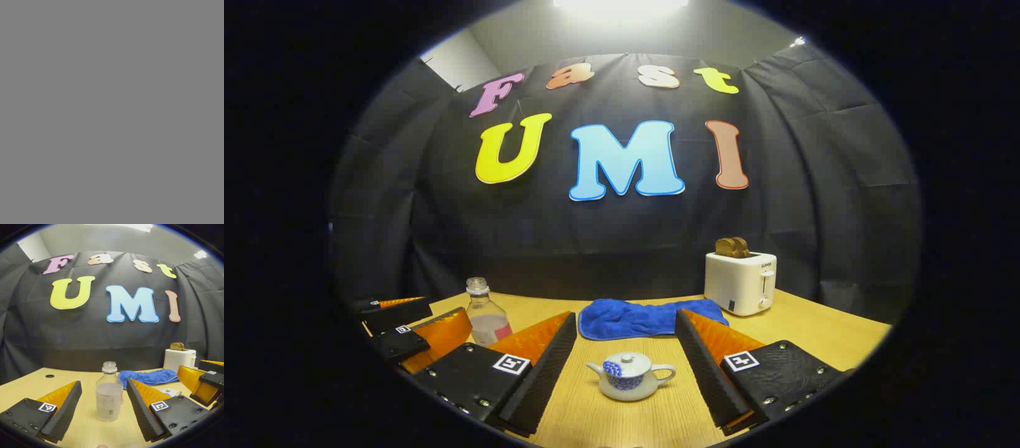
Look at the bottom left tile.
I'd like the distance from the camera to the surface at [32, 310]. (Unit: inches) roughly 23.4 in
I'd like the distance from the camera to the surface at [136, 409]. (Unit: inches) roughly 3.0 in
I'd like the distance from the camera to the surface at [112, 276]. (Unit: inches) roughly 27.5 in
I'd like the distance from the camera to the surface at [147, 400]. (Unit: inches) roughly 3.2 in
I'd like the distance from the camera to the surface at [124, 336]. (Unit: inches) roughly 27.0 in
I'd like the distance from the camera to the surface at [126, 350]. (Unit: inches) roughly 26.9 in
